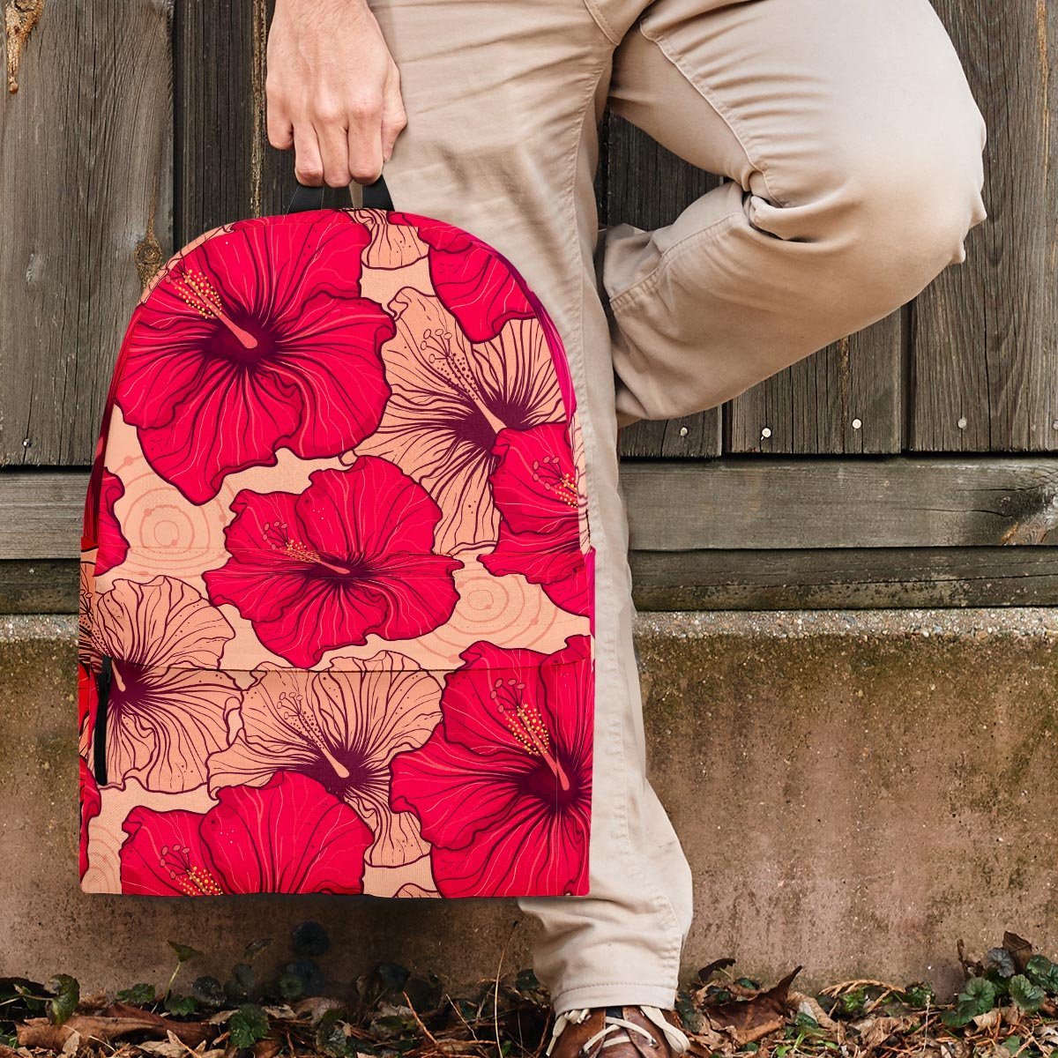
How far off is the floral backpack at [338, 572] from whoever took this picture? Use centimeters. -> 102.3 centimeters.
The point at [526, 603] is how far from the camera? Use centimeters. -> 101.4 centimeters.
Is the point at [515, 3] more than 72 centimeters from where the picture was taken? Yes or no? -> Yes.
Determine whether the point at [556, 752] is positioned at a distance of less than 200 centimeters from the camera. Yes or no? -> Yes.
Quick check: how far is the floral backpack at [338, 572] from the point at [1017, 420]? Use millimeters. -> 662 millimeters.
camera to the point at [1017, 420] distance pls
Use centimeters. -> 138.6 centimeters.
